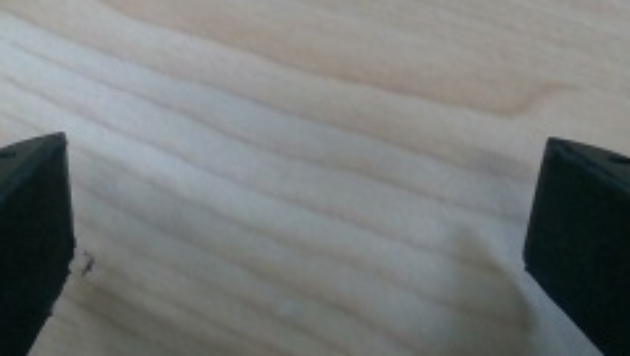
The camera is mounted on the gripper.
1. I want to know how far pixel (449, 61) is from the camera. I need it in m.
About 0.132 metres.
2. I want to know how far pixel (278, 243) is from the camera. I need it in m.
About 0.111 metres.
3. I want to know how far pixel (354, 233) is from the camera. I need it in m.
About 0.113 metres.
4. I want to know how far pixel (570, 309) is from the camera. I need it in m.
About 0.089 metres.
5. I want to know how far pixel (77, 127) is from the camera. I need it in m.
About 0.117 metres.
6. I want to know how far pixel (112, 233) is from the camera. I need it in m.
About 0.109 metres.
